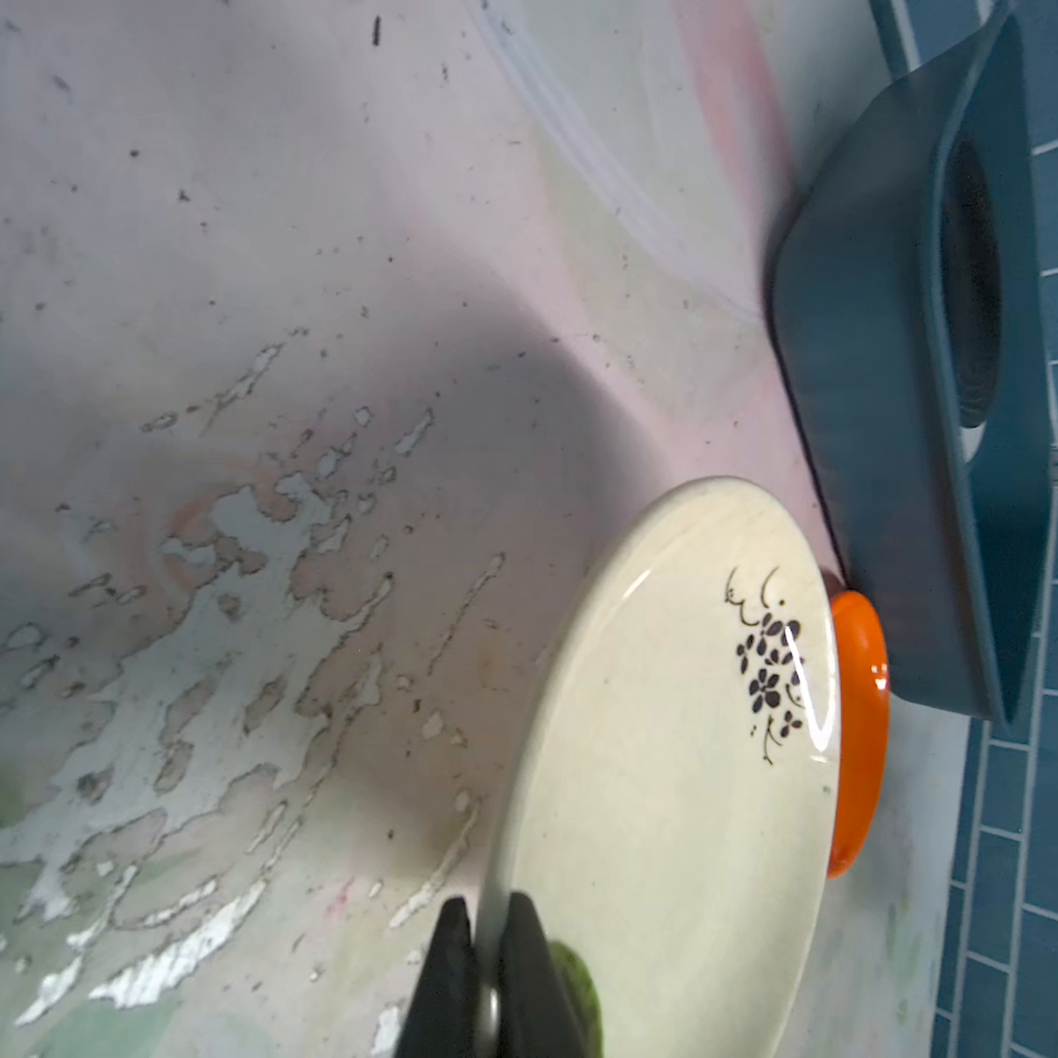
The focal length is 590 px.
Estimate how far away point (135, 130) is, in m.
0.118
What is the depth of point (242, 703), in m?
0.134
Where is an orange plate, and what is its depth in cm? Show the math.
Position in the image: (860, 641)
Edge pixels: (858, 854), (861, 594)
Size in pixels = sqrt((861 - 858)^2 + (854 - 594)^2) = 260 px
Physical size: about 14.7 cm
Distance = focal length * physical size / size in pixels = 590 * 14.7 / 260 = 33.4 cm
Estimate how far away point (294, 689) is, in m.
0.142
